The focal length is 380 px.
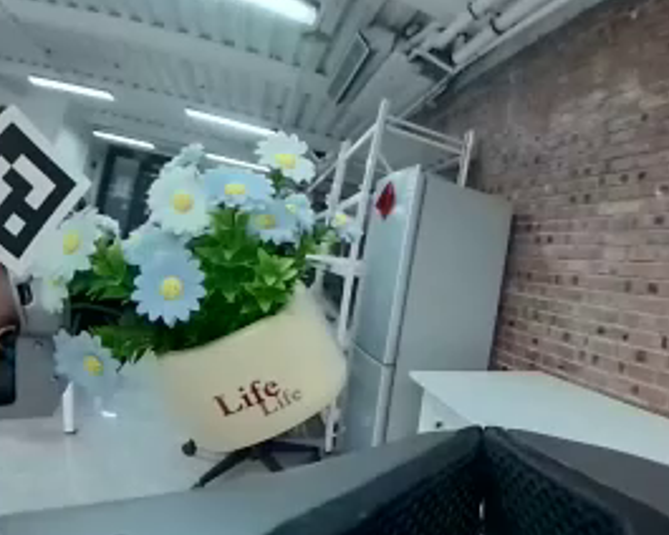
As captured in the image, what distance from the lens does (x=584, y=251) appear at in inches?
49.54

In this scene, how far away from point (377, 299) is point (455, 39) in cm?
173.5

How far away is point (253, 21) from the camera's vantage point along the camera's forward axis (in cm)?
306.2

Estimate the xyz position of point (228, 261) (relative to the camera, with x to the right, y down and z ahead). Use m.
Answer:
(-0.067, -0.004, 0.255)

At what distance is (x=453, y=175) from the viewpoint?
2341 millimetres

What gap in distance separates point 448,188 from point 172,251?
147.5cm

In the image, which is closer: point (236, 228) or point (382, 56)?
point (236, 228)

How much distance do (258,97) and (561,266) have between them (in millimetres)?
4367

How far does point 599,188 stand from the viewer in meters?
1.210

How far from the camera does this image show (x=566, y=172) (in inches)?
55.19

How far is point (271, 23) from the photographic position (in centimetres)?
304.2

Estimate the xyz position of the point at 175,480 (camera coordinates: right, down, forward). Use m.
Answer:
(-0.777, 0.948, 1.723)

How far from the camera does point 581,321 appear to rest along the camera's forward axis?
122.9 centimetres

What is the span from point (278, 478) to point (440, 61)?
268.1cm

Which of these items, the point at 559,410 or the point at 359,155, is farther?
the point at 359,155

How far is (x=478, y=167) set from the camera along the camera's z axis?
7.037 feet

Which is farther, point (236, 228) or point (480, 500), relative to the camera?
point (236, 228)
